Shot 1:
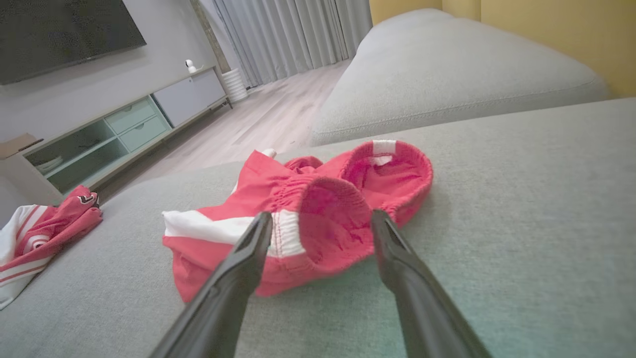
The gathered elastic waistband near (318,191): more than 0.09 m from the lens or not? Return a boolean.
True
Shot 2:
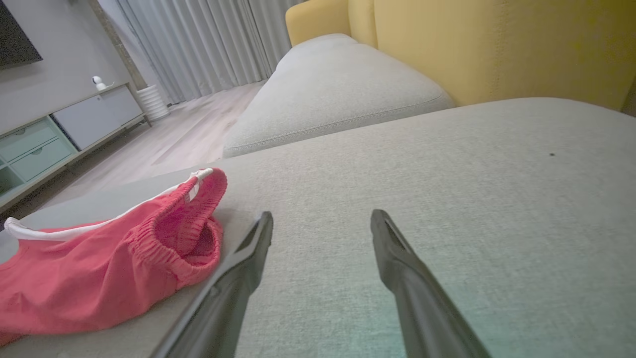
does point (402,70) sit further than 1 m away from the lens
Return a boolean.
False
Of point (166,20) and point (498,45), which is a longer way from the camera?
Point (166,20).
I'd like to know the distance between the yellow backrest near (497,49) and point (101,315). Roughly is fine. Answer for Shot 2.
About 0.6 m.
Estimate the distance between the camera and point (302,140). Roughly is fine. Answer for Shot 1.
About 1.4 m.
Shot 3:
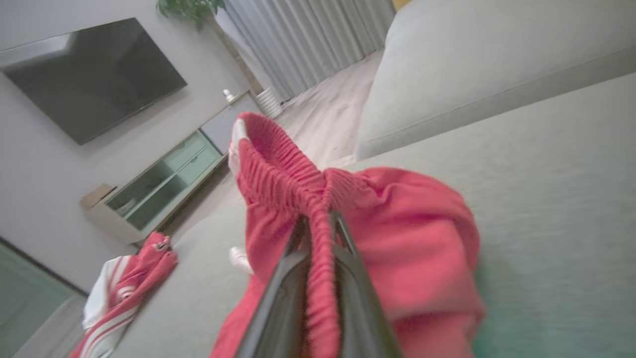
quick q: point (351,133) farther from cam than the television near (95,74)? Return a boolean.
False
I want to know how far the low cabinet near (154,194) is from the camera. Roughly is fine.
About 1.9 m.
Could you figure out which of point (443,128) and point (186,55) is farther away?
Point (186,55).
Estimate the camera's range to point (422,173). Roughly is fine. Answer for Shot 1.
About 0.2 m.
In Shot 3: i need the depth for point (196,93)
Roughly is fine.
About 2.7 m.
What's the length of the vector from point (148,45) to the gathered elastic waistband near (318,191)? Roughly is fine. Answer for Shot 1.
About 3.2 m.
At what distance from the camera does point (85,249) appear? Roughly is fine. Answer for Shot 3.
About 1.7 m.
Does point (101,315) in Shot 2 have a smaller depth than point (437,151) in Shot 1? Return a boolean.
True
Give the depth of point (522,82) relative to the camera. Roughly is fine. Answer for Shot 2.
About 0.4 m.
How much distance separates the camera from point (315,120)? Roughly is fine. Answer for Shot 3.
About 2.2 m.
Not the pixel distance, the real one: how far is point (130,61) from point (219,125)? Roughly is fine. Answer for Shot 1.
About 0.9 m.
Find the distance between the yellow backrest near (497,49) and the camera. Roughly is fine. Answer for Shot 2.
About 0.4 m.
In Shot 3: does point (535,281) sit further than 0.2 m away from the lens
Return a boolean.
False
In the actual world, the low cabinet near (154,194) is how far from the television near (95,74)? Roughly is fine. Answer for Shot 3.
About 1.1 m.
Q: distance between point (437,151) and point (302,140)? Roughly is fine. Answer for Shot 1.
About 1.2 m.
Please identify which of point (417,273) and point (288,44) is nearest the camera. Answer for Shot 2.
Point (417,273).
